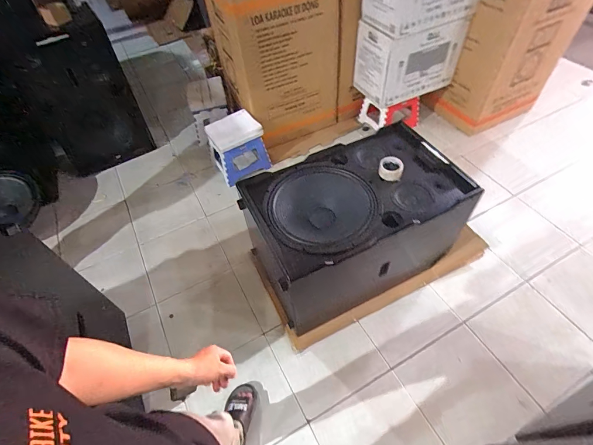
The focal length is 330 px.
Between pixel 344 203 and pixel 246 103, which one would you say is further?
pixel 246 103

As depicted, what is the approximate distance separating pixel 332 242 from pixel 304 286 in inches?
15.58

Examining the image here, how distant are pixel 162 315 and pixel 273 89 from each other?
57.48 inches

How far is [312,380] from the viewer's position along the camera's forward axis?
137.5 centimetres

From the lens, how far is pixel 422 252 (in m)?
1.56

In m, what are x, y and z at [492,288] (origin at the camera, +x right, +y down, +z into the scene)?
(0.940, 0.316, 1.596)

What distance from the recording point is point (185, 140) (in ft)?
7.57

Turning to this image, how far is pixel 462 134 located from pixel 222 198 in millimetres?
1680

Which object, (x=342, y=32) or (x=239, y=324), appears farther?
(x=342, y=32)

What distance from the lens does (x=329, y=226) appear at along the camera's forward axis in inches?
50.95

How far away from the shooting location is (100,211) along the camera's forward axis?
1.95 m

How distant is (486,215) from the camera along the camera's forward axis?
70.98 inches

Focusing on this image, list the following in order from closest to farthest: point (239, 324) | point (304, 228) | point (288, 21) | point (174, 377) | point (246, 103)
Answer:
point (174, 377) < point (304, 228) < point (239, 324) < point (288, 21) < point (246, 103)

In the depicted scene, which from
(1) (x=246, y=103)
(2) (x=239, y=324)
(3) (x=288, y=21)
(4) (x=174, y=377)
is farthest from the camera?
(1) (x=246, y=103)

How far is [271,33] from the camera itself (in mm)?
1779

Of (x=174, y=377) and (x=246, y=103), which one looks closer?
(x=174, y=377)

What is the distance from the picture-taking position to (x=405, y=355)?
142.1 cm

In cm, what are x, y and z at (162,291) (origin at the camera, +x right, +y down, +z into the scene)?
(-66.3, 34.0, 164.8)

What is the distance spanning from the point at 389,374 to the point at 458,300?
498 millimetres

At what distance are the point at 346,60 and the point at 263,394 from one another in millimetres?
1956

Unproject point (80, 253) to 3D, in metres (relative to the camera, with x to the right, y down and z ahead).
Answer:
(-1.222, 0.174, 1.886)

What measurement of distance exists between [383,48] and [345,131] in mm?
637

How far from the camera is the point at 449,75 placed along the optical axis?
6.981 feet
